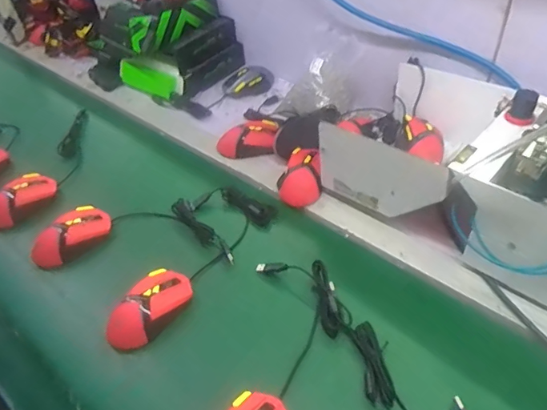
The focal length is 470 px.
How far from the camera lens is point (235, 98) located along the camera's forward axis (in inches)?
39.71

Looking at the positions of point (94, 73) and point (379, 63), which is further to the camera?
point (94, 73)

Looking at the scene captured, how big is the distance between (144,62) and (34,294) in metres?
0.564

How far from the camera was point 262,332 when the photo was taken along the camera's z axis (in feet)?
2.414

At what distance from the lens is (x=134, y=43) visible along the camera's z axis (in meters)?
0.981

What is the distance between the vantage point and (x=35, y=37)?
1.376m

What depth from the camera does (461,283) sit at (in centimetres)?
62.4

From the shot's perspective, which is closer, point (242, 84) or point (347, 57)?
point (347, 57)

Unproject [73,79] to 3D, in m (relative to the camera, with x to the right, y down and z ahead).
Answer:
(-0.516, -0.323, 1.201)

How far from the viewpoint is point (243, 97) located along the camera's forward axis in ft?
3.301

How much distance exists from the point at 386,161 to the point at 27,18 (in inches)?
49.11

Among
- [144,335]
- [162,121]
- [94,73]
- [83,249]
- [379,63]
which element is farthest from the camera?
[94,73]

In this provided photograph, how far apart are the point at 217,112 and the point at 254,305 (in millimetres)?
443

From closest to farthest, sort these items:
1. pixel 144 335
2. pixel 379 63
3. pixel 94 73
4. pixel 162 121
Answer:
pixel 144 335 → pixel 379 63 → pixel 162 121 → pixel 94 73

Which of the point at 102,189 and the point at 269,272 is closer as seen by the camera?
the point at 269,272

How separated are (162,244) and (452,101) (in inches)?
20.87

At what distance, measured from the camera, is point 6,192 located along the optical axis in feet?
2.734

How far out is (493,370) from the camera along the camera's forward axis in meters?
0.635

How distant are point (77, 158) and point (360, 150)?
59.2cm

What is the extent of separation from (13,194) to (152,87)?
0.378 metres

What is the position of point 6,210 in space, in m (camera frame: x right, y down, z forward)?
(-0.476, 0.009, 0.829)

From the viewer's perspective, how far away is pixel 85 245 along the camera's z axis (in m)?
0.752

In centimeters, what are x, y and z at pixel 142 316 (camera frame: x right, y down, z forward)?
(-17.1, 14.6, 61.0)
